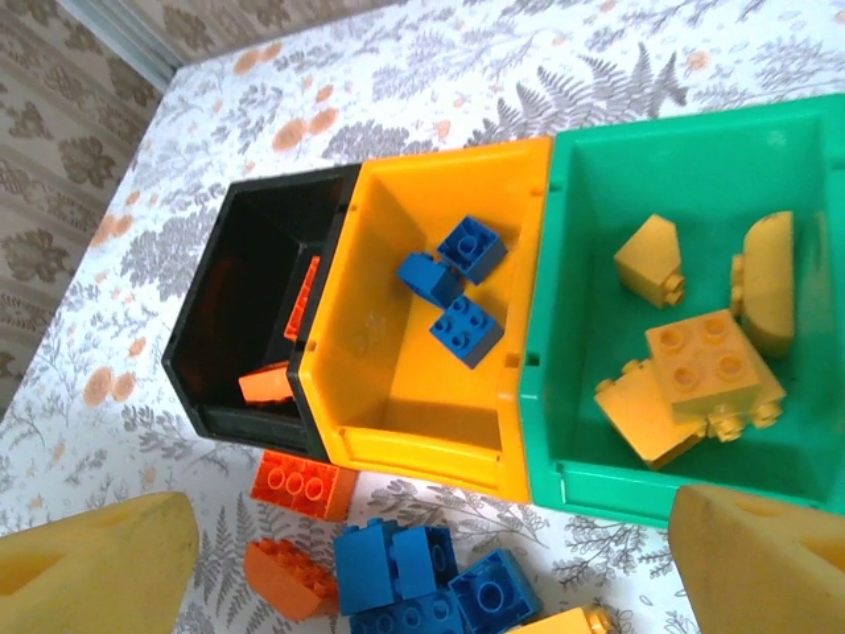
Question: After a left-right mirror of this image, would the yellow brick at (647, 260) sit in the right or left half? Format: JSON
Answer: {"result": "left"}

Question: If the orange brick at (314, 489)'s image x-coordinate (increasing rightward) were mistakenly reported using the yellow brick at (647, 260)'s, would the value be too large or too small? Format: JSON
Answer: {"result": "too large"}

